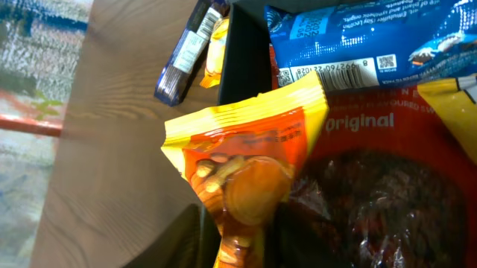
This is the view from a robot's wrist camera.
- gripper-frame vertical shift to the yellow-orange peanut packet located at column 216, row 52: up: 4.7 cm
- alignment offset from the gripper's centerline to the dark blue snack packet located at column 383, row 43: right: 5.4 cm, up: 6.4 cm
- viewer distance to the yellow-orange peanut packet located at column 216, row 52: 21.2 cm
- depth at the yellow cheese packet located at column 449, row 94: 9.9 cm
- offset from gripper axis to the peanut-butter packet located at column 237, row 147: right: 0.1 cm, up: 3.1 cm
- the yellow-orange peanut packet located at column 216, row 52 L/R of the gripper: left
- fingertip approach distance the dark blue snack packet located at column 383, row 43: 2.2 cm
